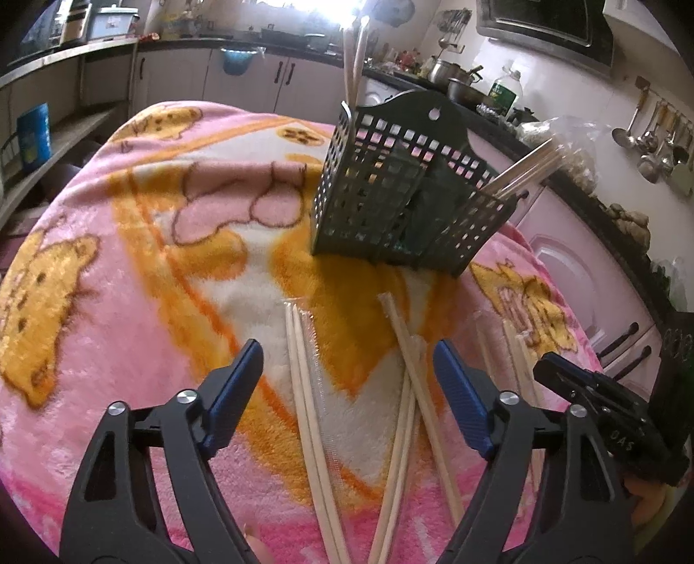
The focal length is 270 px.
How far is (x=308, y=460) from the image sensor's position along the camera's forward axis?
4.77 inches

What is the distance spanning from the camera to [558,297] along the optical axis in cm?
37.2

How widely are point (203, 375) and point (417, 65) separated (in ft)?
6.718

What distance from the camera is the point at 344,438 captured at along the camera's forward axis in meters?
0.138

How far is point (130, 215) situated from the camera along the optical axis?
0.188m

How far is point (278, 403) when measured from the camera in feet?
0.461

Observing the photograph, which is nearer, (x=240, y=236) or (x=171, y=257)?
(x=171, y=257)

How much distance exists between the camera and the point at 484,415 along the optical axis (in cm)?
6.2

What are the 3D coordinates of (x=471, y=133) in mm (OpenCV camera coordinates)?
(361, -414, 636)

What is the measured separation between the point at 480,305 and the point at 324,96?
1.432 metres

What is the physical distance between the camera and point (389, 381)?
0.174 meters

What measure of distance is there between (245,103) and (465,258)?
140.8cm

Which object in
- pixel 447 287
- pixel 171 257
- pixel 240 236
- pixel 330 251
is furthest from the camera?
pixel 447 287

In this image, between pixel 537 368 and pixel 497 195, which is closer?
pixel 537 368

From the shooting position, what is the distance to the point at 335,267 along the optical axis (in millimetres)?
233

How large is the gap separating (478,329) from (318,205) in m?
0.197

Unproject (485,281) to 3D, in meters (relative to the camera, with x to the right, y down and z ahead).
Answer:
(0.175, 0.006, 0.308)
